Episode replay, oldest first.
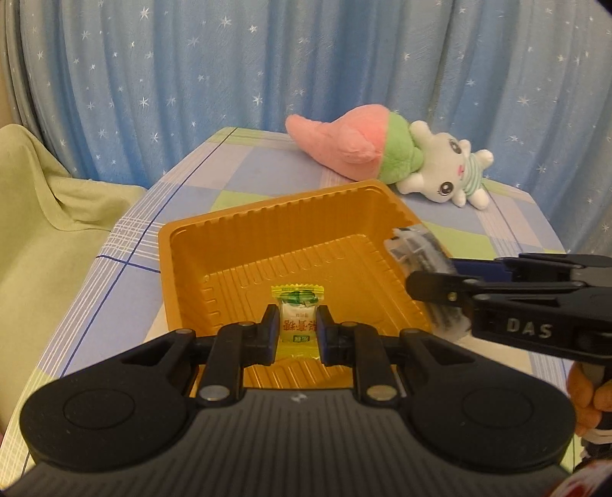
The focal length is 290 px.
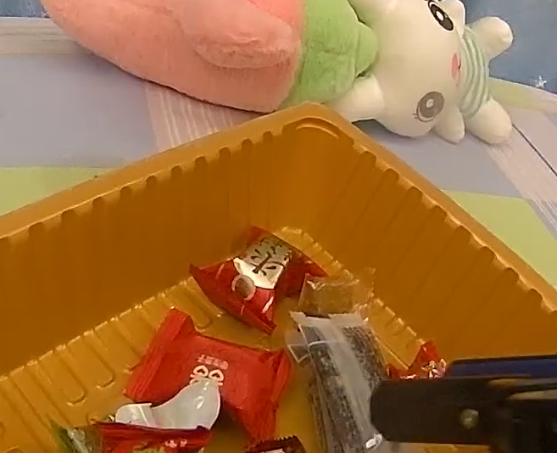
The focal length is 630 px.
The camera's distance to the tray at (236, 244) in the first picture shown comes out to 0.312m.
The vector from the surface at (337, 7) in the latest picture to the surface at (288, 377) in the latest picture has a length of 0.276m.
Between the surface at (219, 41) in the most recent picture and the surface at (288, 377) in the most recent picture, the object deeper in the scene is the surface at (219, 41) in the most recent picture.
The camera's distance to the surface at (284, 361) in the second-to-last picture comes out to 0.246m.
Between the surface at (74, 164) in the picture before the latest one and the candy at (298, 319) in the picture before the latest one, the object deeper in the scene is the surface at (74, 164) in the picture before the latest one.
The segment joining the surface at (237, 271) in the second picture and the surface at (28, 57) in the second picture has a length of 0.314m.
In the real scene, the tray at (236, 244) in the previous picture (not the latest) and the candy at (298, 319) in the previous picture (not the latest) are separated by 0.179m, point to point.
